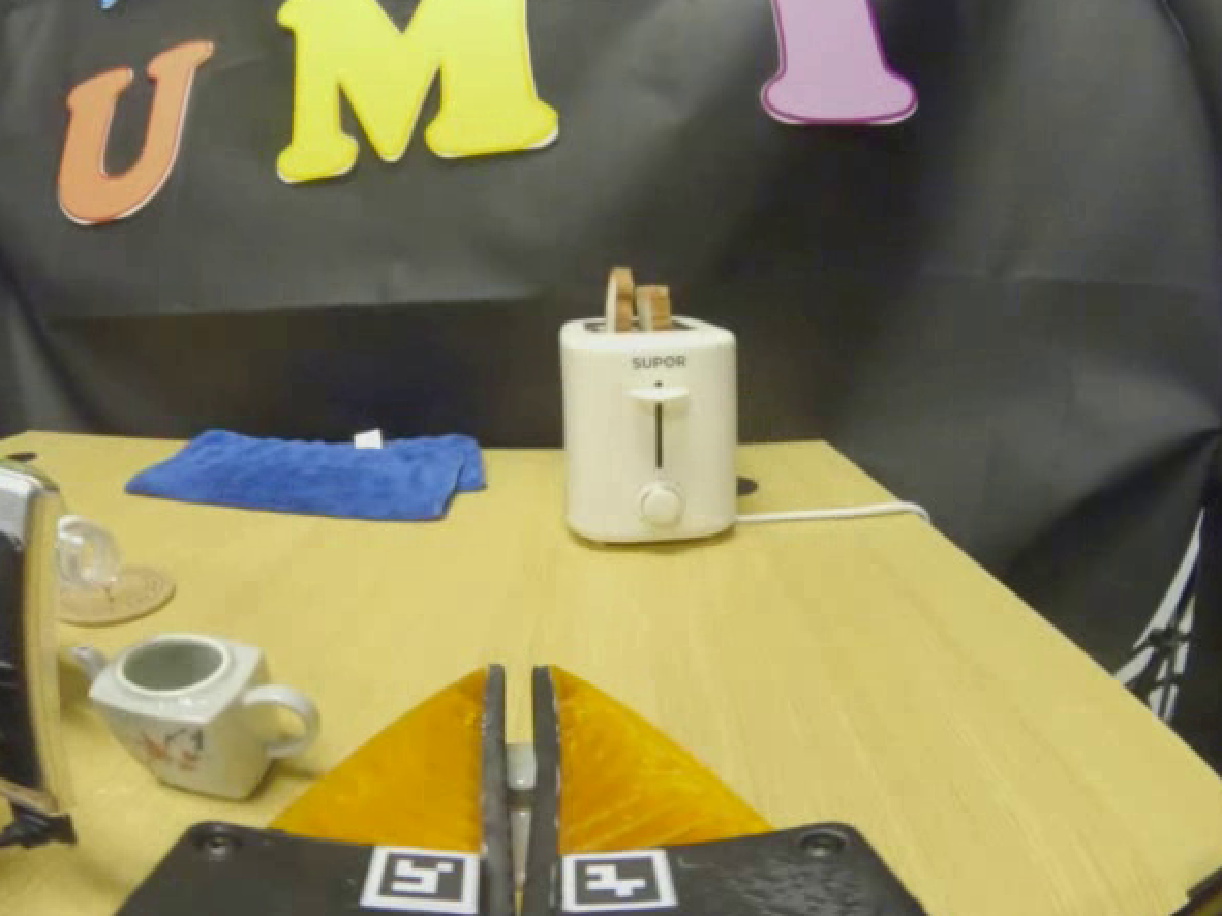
Prompt: To separate the white toaster from the open teapot by inserting the gripper between them, on which side of the open teapot does it enter in the image, right or left?
Response: right

Prompt: If I drag the open teapot straight away from the white toaster, which way does it move in the image, right or left?
Response: left

Prompt: Moving your eyes upward from the bottom of the picture, which do you hit first: the open teapot or the white toaster?
Response: the open teapot

Prompt: To make the open teapot as far from the camera as the white toaster, which way would the open teapot need to move, toward the camera or away from the camera?
Response: away from the camera

Prompt: Which side edge, right or left, would the folded blue cloth at pixel (307, 472) leave the frame through if it took the longest horizontal path out?
Response: right

